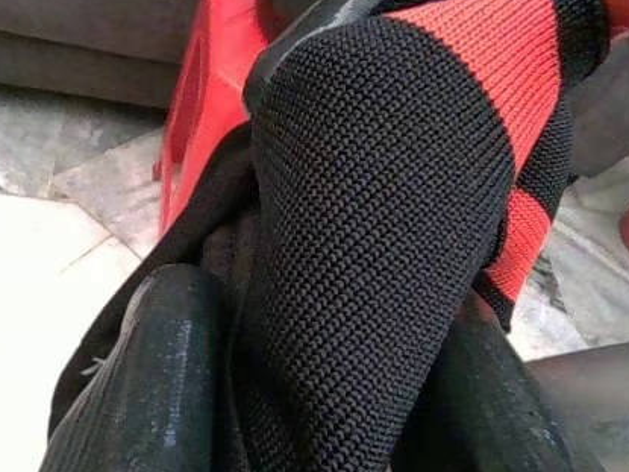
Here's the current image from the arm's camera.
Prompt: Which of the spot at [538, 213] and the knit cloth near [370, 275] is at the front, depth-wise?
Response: the knit cloth near [370, 275]

